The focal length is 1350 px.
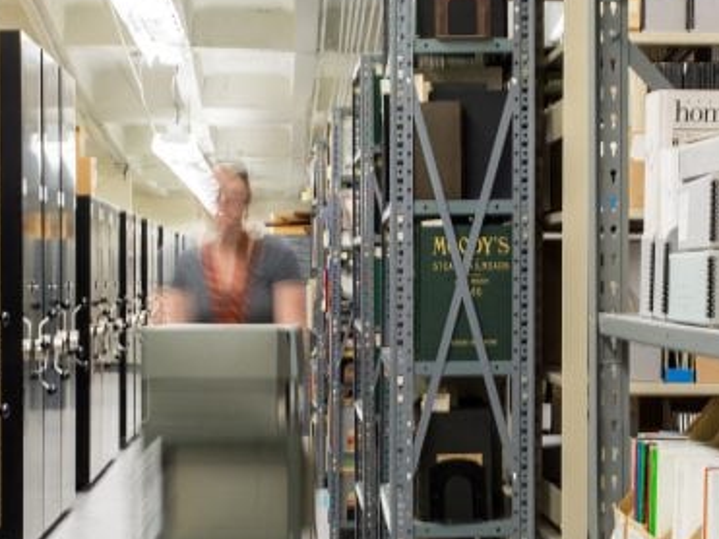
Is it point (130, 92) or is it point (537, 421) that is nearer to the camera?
point (537, 421)

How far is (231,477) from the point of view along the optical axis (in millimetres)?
5058

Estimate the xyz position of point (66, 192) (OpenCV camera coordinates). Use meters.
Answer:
(-1.83, -0.48, 8.57)

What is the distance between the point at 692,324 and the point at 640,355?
2.26 m

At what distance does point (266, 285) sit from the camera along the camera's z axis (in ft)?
18.9

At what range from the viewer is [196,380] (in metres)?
4.87

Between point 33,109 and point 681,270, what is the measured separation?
6.18 metres

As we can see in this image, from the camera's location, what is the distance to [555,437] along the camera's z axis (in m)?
4.11

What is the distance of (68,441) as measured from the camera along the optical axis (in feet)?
29.3

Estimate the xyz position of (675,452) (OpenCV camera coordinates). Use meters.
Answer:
(0.47, 0.27, 1.97)

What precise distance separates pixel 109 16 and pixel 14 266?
626 centimetres

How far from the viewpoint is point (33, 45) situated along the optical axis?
24.9 feet

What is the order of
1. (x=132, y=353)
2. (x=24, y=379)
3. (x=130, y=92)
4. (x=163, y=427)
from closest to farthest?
(x=163, y=427) < (x=24, y=379) < (x=132, y=353) < (x=130, y=92)

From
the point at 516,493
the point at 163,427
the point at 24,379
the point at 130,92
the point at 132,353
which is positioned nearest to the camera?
the point at 516,493

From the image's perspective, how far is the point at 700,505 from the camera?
5.81ft

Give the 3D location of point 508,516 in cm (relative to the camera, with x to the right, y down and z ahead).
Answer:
(42, 69, 374)

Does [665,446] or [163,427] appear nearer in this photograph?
[665,446]

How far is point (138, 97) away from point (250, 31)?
3.98m

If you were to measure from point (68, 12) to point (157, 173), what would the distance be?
1188cm

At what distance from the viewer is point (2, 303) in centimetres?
713

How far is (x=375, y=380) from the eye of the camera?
19.8 feet

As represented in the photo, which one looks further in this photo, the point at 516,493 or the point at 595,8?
the point at 516,493

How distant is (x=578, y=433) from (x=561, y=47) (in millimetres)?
1253
